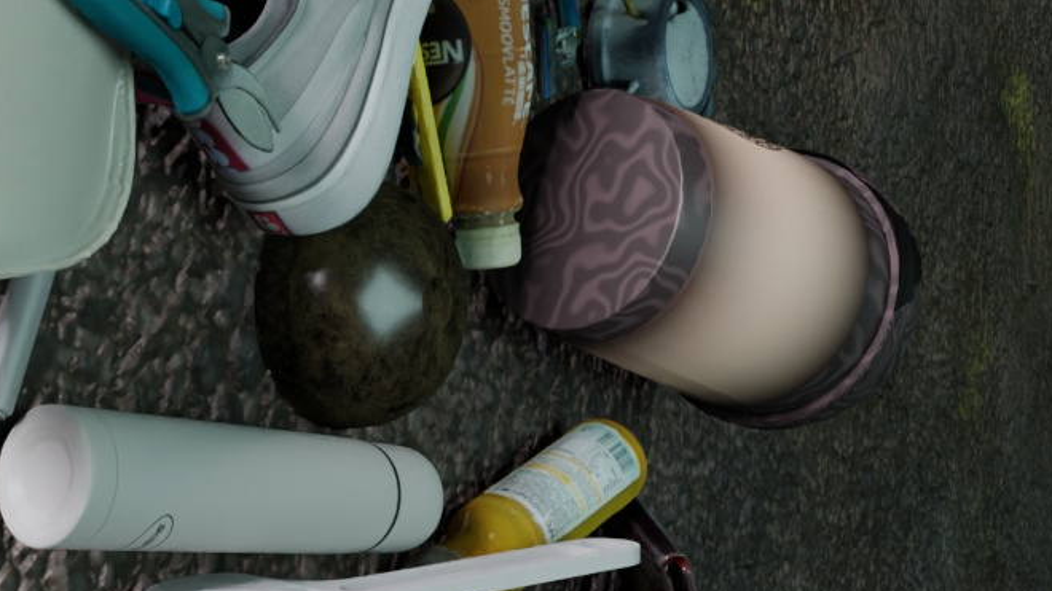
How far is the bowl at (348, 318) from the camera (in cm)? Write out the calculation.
Edge pixels: (386, 181), (386, 423)
Physical span ~ 11.3 cm
Span in the image = 423 - 181 = 242 px
Focal length ~ 1460 px
Distance from the camera = focal length * physical span / span in the image = 1460 * 11.3 / 242 = 68.2 cm
